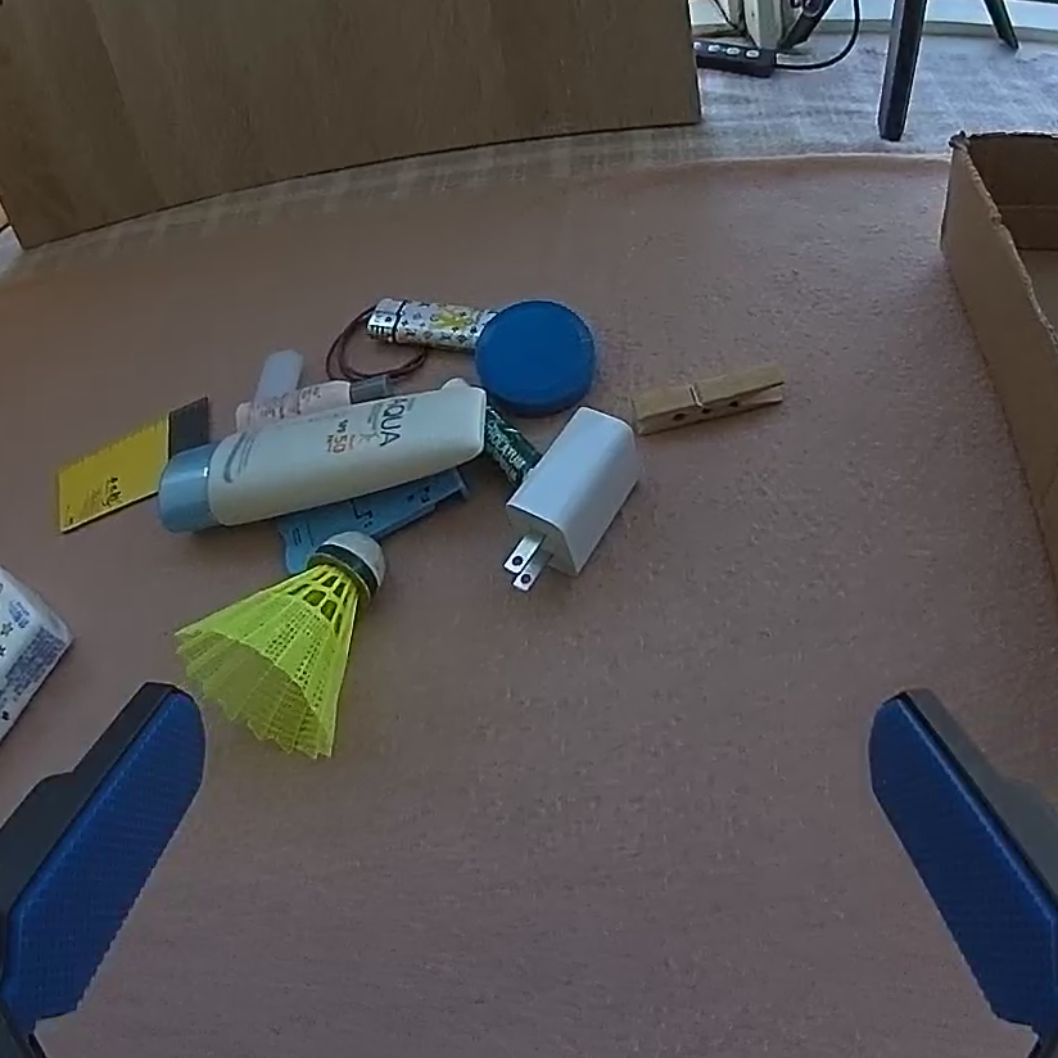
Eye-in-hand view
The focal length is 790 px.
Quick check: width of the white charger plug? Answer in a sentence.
The width across the white charger plug works out to 3.3 centimeters.
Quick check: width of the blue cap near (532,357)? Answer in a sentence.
The width across the blue cap near (532,357) works out to 4.9 centimeters.
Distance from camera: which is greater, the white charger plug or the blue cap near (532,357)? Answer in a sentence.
Between the white charger plug and the blue cap near (532,357), the object deeper in the scene is the blue cap.
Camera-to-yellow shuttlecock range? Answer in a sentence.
The estimated depth of the yellow shuttlecock from the camera is 21.9 centimeters.
